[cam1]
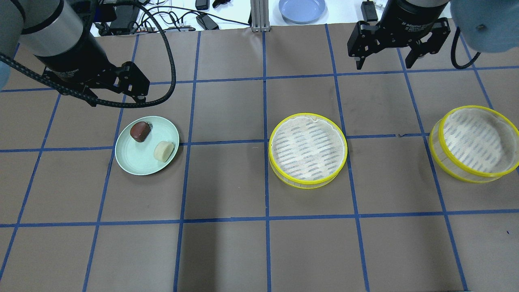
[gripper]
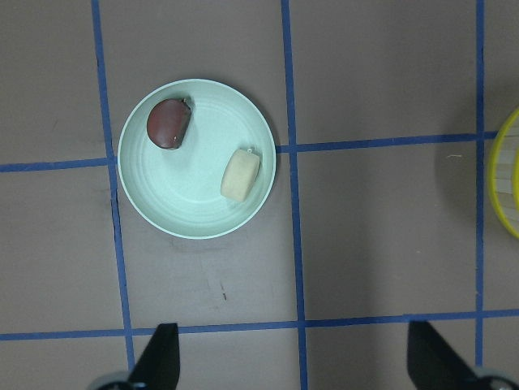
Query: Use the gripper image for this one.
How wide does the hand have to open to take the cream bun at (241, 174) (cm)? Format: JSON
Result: {"result_cm": 4.0}
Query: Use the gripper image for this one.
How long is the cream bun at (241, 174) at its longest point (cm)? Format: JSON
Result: {"result_cm": 7.2}
